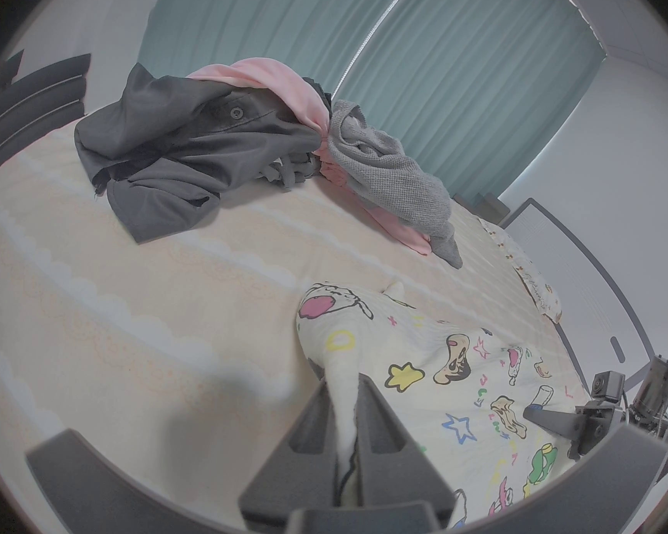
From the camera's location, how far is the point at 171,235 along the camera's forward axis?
12.8 centimetres

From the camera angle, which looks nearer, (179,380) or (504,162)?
(179,380)

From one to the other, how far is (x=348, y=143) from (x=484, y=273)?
46.7 centimetres

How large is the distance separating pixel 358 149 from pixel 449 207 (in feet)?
0.56

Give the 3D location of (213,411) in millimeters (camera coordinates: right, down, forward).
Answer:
(-60, 70, 76)

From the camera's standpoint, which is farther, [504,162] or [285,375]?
[504,162]

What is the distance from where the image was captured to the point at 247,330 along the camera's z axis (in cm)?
11.4

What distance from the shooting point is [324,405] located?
0.07m

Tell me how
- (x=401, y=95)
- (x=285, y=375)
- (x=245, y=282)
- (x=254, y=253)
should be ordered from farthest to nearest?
(x=401, y=95), (x=254, y=253), (x=245, y=282), (x=285, y=375)

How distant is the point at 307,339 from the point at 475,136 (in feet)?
5.99

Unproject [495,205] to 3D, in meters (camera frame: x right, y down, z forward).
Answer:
(1.410, -0.558, 1.398)

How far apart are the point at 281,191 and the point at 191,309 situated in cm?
18.4

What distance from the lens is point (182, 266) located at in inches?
4.65

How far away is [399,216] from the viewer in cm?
24.9

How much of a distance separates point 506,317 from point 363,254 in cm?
37.9

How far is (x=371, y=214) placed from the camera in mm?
312

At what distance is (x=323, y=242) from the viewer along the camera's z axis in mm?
210

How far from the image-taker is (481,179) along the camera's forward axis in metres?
1.39

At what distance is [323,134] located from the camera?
0.25 meters

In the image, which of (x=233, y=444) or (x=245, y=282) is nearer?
(x=233, y=444)

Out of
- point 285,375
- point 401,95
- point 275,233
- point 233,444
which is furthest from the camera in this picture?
point 401,95

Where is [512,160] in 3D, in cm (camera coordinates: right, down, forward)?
(151.1, -93.3, 120.9)

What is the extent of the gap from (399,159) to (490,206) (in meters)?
1.80
